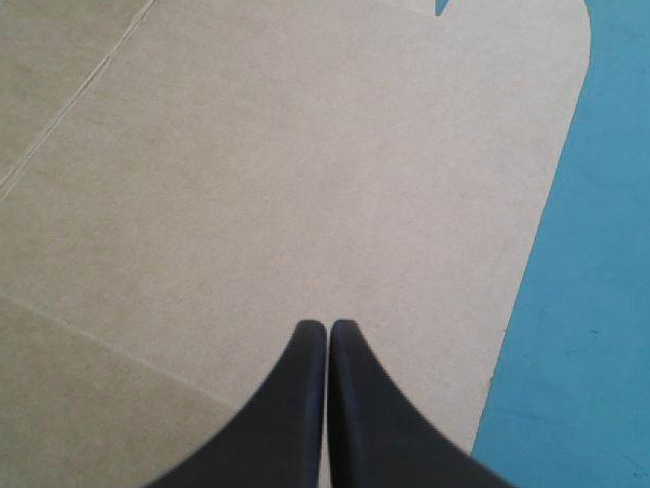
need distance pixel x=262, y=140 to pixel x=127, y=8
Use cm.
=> 13.9 centimeters
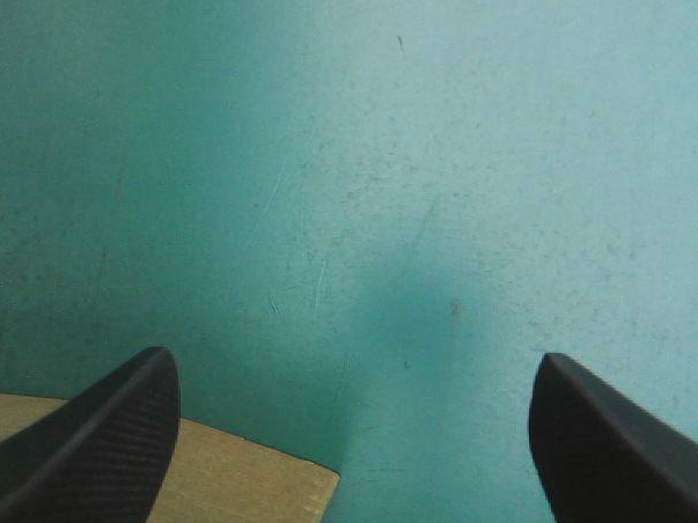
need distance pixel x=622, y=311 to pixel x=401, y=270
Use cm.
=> 11.1 centimeters
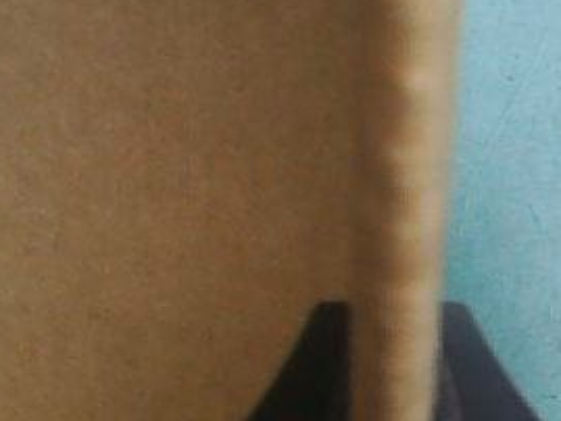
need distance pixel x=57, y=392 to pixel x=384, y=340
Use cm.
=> 12.8 centimeters
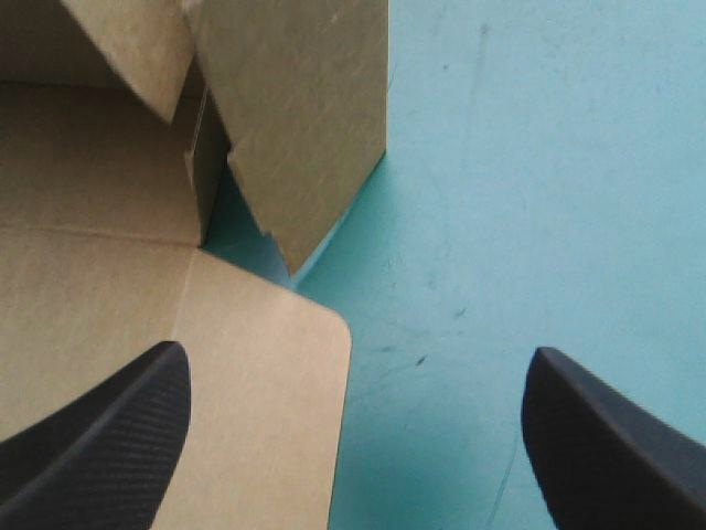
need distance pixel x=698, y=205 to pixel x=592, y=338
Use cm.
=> 10.1 centimeters
